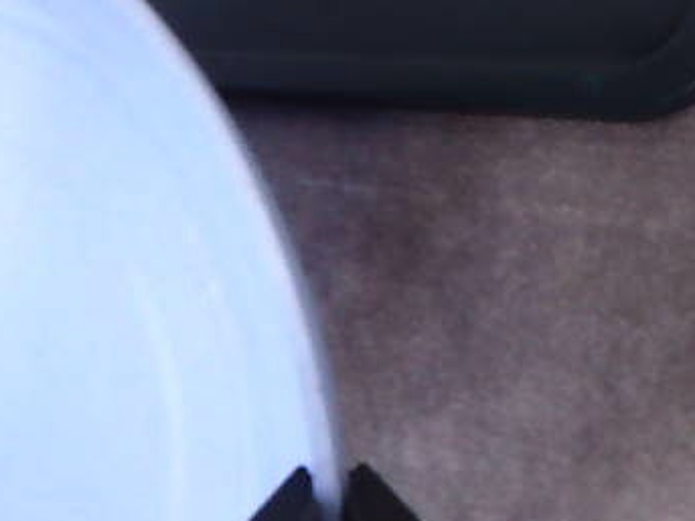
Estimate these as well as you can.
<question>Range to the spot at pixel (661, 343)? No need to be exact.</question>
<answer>About 21 cm</answer>
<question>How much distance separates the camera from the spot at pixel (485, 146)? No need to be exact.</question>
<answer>About 23 cm</answer>
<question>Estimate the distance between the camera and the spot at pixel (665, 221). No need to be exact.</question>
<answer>About 21 cm</answer>
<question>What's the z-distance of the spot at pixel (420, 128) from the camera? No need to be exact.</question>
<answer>About 24 cm</answer>
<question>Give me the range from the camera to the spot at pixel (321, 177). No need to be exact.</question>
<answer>About 26 cm</answer>
